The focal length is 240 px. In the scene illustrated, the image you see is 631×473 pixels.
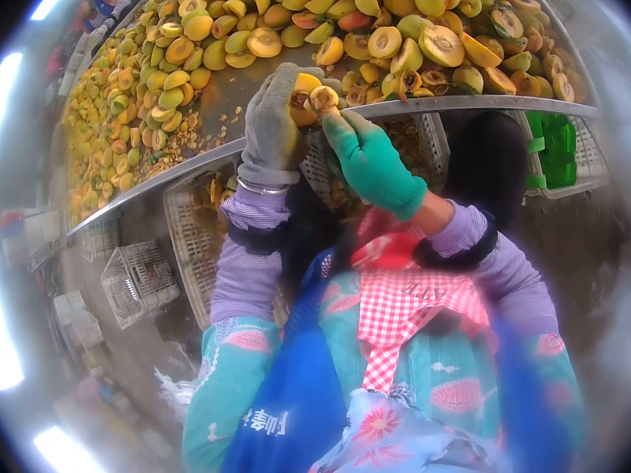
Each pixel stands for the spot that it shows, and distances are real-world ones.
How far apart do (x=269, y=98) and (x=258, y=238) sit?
165 mm

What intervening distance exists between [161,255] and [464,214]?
1409 millimetres

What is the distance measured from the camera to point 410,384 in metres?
0.156

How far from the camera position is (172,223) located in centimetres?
73.4

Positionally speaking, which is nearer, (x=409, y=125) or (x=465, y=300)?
(x=465, y=300)

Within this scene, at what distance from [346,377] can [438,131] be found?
0.486 m

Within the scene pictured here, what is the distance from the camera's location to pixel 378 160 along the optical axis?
0.206 meters

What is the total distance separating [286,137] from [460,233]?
0.674ft

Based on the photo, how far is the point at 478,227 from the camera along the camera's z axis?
0.218 meters

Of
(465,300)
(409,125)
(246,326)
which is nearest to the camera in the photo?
(465,300)

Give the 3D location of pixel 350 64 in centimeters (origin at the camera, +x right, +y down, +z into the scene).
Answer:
(5.8, -30.6, 34.6)

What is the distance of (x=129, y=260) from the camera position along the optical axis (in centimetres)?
93.9

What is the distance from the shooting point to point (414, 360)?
176 mm

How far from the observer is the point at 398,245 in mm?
379

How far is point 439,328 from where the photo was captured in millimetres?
197

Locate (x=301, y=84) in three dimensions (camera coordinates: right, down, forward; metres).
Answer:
(-0.018, -0.166, 0.226)

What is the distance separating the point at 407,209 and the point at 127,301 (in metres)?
1.753

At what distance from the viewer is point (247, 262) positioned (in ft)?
0.969

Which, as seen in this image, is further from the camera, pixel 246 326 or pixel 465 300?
pixel 246 326

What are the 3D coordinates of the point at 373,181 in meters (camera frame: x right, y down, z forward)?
(0.053, -0.050, 0.212)

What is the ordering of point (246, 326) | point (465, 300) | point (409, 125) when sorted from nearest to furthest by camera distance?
1. point (465, 300)
2. point (246, 326)
3. point (409, 125)

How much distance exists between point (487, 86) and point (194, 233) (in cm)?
94.5
